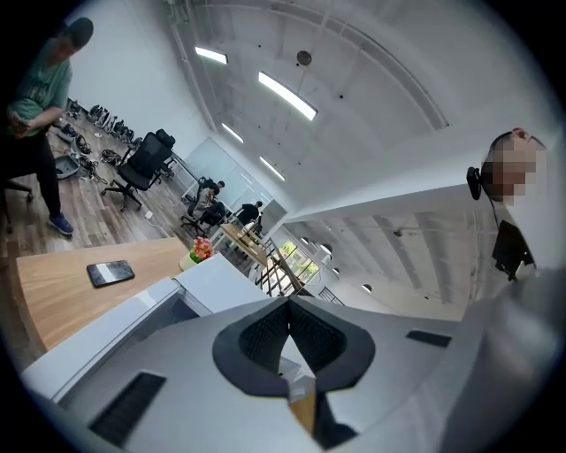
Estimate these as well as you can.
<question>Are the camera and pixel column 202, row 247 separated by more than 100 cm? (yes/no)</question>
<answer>No</answer>
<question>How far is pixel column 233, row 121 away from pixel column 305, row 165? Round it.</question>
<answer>351 cm</answer>
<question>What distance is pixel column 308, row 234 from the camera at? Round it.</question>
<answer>654 cm</answer>
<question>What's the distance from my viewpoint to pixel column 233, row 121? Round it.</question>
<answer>432 cm</answer>
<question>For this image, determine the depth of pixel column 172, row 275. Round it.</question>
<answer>48 cm</answer>
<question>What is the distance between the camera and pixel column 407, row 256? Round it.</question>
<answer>305 cm</answer>
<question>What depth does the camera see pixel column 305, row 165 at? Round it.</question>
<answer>415 cm</answer>
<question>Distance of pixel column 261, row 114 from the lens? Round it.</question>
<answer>340 cm</answer>
